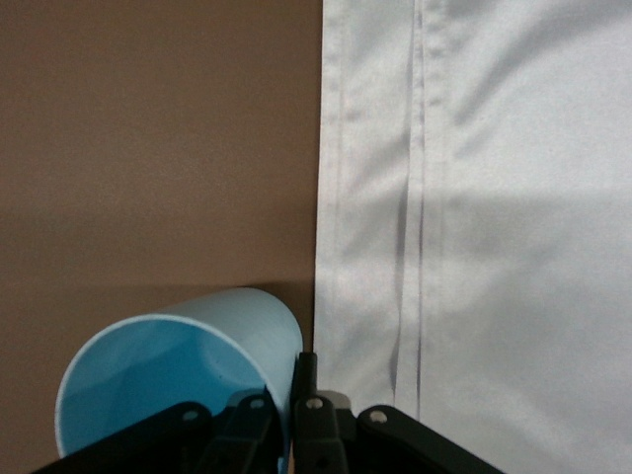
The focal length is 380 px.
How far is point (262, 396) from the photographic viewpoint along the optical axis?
0.400 feet

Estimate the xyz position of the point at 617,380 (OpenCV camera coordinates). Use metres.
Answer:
(0.159, 0.074, 0.202)

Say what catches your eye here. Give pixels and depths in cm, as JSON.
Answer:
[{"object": "blue cup", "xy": [183, 370], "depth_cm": 19.4}]

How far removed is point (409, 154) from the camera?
190 mm

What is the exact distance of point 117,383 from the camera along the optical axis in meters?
0.158

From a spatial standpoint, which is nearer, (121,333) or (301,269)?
(121,333)

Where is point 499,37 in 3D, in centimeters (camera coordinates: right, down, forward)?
(8.7, -9.9, 18.3)

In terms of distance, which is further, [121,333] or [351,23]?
[351,23]

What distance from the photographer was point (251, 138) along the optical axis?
190 mm

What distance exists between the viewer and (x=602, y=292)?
197 mm

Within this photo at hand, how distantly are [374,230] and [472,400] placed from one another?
0.345 feet

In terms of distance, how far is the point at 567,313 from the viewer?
19.8cm

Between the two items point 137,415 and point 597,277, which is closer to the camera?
point 137,415

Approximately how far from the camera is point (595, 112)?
0.188m

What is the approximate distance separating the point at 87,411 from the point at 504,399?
19.6cm

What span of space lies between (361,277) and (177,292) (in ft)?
0.315

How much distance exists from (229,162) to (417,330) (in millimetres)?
129

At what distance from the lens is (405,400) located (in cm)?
20.2
